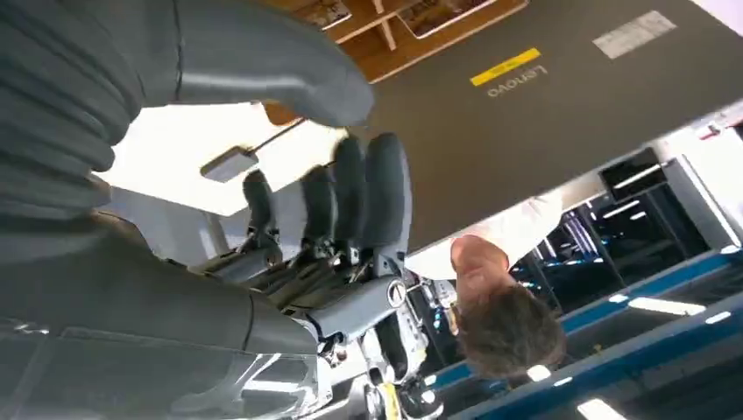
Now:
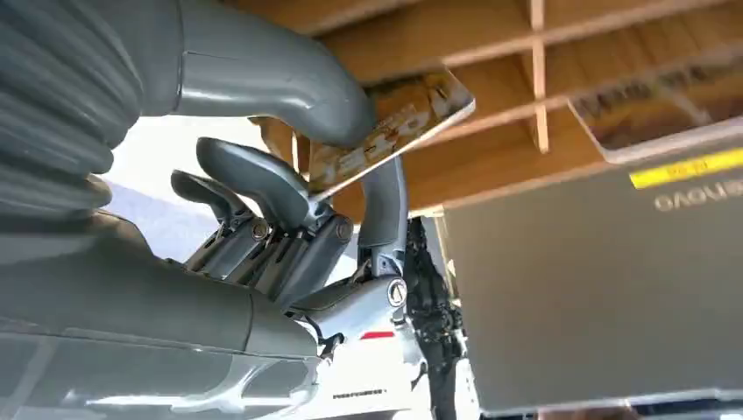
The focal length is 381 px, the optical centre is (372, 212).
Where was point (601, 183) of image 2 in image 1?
[453, 87]
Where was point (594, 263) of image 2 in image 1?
[456, 141]
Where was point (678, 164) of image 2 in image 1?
[497, 65]
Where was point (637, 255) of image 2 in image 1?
[481, 130]
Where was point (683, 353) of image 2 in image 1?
[513, 181]
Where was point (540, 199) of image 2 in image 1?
[414, 108]
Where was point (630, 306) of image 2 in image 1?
[481, 162]
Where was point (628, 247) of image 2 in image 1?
[475, 125]
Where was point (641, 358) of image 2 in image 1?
[491, 191]
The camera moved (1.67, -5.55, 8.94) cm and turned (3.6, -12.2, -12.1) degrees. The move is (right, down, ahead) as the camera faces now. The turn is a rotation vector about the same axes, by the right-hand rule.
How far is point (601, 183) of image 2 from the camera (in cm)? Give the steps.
In image 1: (453, 87)
Lens distortion: small
Without the rotation = (453, 87) rotated by (-3.6, 12.2, 12.1) degrees = (565, 134)
Shift in y = 134 - 183 = -49 px
Pixels from centre = 134 - 212 = -78 px
Depth = (focal length * move down - pixels from centre * move ahead) / shift = (381 * (-5.55) - (-78) * 8.94) / (-49) = (-2114.55 - (-697.32)) / (-49) = -1417.23 / (-49) = 28.9 cm
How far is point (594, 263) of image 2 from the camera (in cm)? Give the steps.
In image 1: (456, 141)
Lens distortion: small
Without the rotation = (456, 141) rotated by (-3.6, 12.2, 12.1) degrees = (557, 190)
Shift in y = 190 - 263 = -73 px
Pixels from centre = 190 - 212 = -22 px
Depth = (focal length * move down - pixels from centre * move ahead) / shift = (381 * (-5.55) - (-22) * 8.94) / (-73) = (-2114.55 - (-196.68)) / (-73) = -1917.87 / (-73) = 26.3 cm
